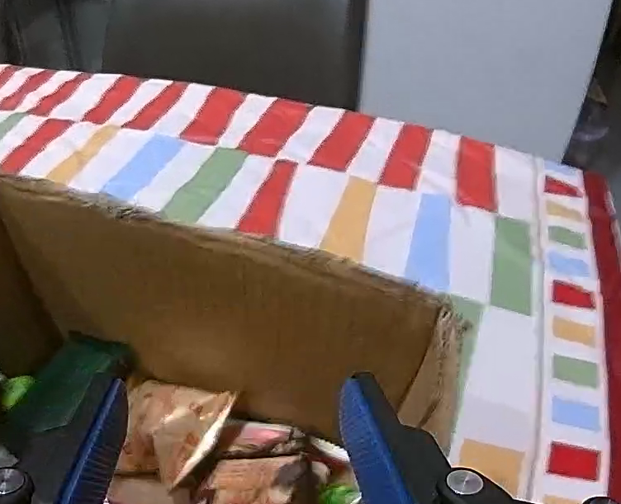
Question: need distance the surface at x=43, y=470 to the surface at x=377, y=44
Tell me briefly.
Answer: The Euclidean distance from the surface at x=43, y=470 to the surface at x=377, y=44 measures 132.0 centimetres.

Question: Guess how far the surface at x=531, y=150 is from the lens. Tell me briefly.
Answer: In camera coordinates, the surface at x=531, y=150 has a depth of 131.4 centimetres.

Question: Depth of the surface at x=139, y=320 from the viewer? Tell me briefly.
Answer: In this image, the depth of the surface at x=139, y=320 is roughly 25.6 centimetres.

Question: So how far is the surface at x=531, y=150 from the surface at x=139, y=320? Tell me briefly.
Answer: Measured point to point, the surface at x=531, y=150 and the surface at x=139, y=320 are 131.4 centimetres apart.

